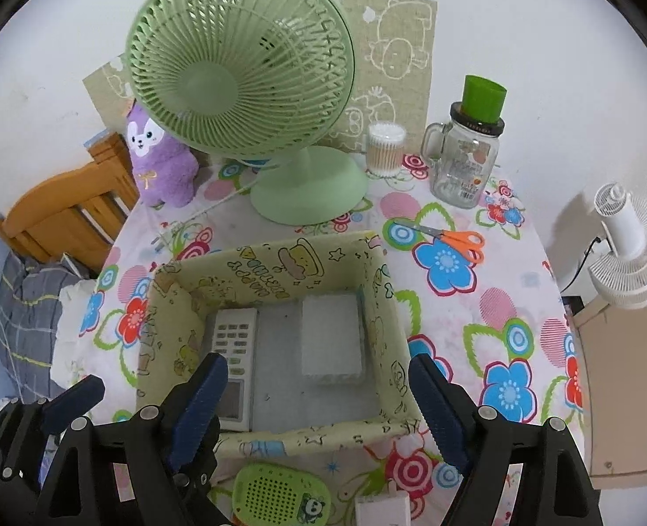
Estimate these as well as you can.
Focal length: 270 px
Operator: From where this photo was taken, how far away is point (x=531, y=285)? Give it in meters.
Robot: About 0.27 meters
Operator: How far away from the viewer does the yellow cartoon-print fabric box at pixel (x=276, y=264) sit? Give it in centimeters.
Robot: About 23 centimeters
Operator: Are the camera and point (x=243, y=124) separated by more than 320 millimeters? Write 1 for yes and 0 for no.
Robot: 0
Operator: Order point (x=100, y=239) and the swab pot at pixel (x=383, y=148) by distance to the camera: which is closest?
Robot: The swab pot at pixel (x=383, y=148)
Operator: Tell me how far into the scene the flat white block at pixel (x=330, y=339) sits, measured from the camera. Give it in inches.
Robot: About 9 inches
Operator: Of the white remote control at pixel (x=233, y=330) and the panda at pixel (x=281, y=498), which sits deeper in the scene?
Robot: The white remote control
